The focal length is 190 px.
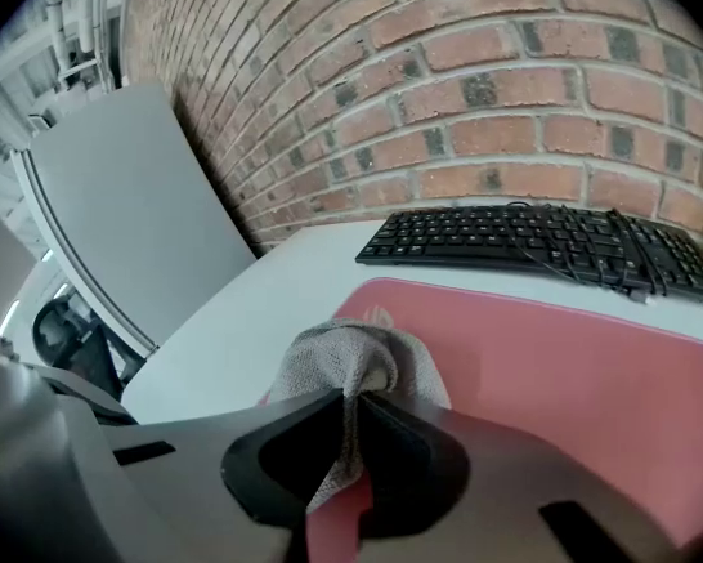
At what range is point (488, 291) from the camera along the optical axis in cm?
14.2

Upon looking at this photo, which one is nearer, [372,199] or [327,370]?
[327,370]

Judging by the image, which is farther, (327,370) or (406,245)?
(406,245)

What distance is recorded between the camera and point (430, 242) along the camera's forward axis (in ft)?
0.648

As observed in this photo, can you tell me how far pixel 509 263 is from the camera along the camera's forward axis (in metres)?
0.138

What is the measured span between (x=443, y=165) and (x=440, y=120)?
0.063m

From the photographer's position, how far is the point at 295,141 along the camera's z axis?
35.4cm

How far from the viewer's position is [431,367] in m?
0.104

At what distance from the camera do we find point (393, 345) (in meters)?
0.113

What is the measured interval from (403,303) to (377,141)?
26.5 cm

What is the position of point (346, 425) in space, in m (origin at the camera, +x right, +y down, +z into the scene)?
(-0.003, 0.083, 0.095)

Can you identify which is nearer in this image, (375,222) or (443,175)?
(443,175)

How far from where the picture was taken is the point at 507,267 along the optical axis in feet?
0.461

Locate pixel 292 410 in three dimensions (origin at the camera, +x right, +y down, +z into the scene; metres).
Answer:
(-0.026, 0.056, 0.074)

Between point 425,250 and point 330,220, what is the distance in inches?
12.31

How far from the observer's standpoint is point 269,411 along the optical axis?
0.070 metres

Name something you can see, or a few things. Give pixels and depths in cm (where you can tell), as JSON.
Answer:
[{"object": "crumpled grey cloth", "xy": [353, 351], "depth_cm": 10.9}, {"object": "keyboard", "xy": [546, 248]}]
